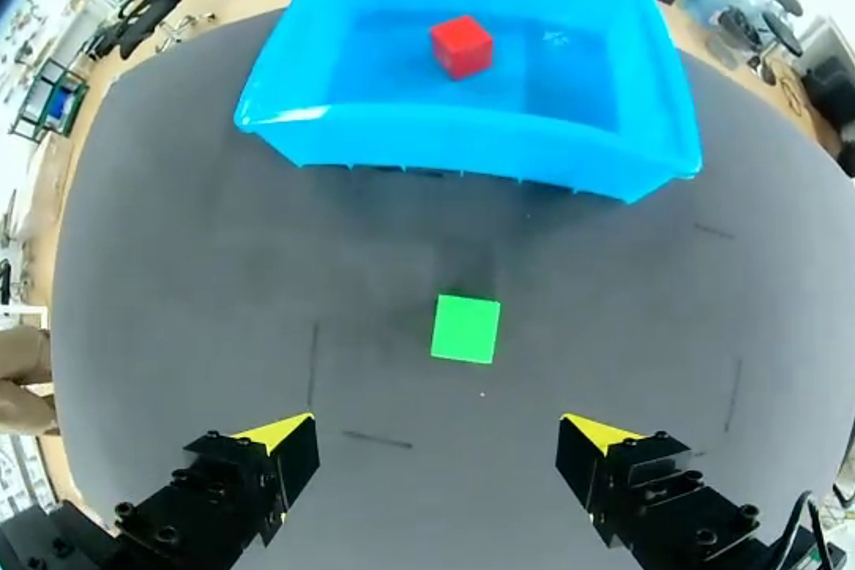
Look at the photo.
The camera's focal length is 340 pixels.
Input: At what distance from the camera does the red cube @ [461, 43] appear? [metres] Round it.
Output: Roughly 0.16 metres from the viewpoint.
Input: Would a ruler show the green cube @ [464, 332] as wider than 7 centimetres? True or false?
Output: False
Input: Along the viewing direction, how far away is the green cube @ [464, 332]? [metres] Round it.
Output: Somewhere near 0.16 metres.
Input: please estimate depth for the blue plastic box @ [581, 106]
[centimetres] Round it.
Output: Approximately 18 centimetres.
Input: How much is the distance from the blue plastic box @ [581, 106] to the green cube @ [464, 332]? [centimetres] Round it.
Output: Close to 17 centimetres.
